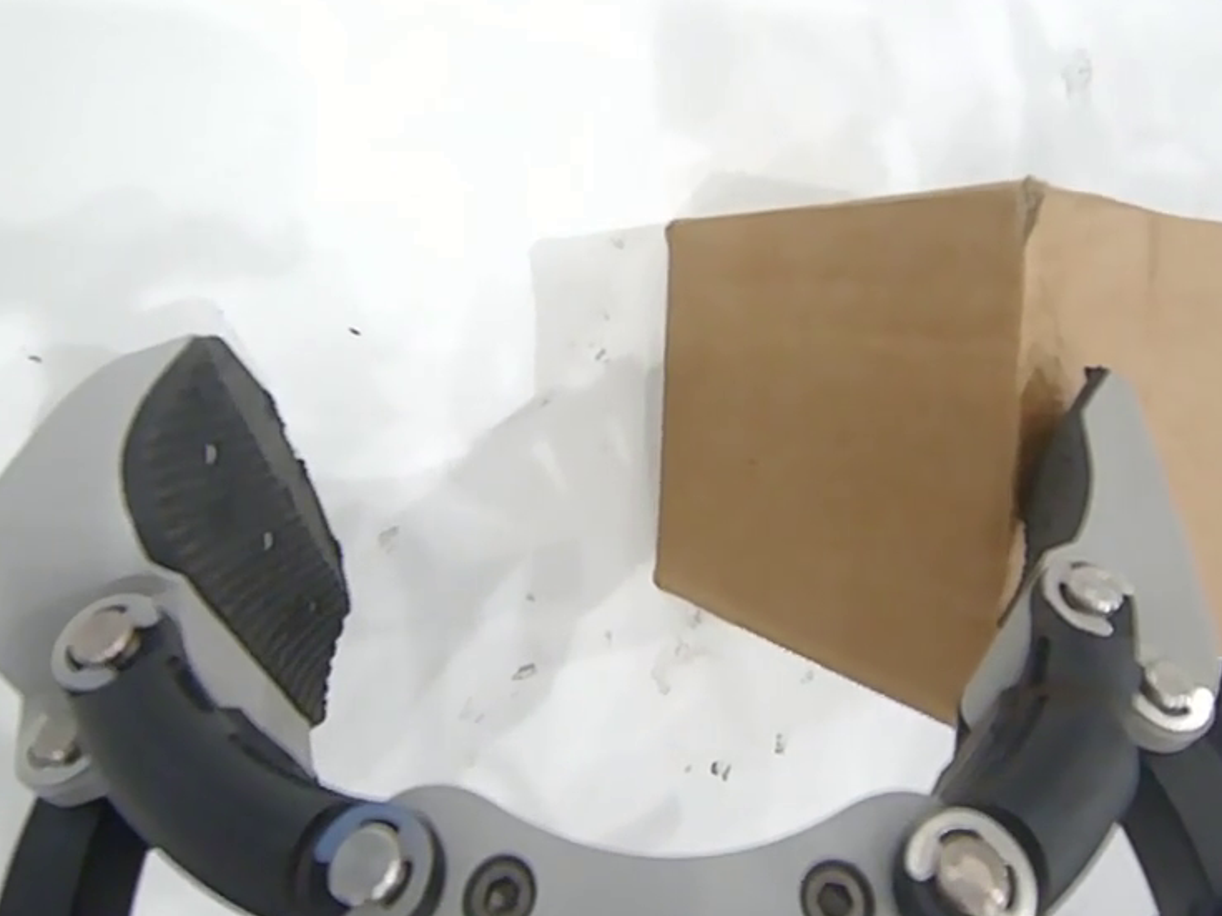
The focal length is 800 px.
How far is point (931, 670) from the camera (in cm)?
12.0
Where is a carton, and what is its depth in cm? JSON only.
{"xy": [840, 446], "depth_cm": 13.4}
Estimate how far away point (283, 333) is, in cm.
12.5
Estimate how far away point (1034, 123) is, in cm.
26.6
